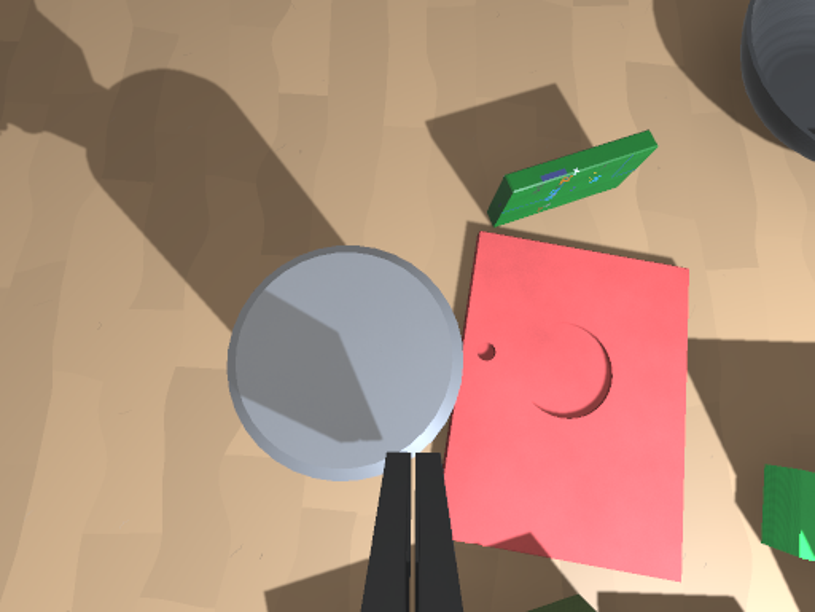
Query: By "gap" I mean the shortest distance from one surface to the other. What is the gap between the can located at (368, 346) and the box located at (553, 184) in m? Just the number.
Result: 0.080
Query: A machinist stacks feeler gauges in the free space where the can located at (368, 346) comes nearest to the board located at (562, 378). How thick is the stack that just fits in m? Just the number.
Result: 0.012
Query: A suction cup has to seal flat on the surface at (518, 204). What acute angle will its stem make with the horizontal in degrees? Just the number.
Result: 0
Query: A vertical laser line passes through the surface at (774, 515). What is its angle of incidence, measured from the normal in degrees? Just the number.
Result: 90
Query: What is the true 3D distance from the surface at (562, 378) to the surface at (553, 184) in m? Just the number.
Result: 0.105
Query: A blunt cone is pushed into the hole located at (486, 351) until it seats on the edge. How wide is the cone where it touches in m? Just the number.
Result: 0.010
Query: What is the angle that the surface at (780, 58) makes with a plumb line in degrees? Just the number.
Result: 86
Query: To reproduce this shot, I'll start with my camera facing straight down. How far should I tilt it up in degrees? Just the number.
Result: 13
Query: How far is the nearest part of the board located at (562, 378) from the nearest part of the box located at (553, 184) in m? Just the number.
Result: 0.006
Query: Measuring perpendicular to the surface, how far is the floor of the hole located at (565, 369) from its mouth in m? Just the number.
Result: 0.003
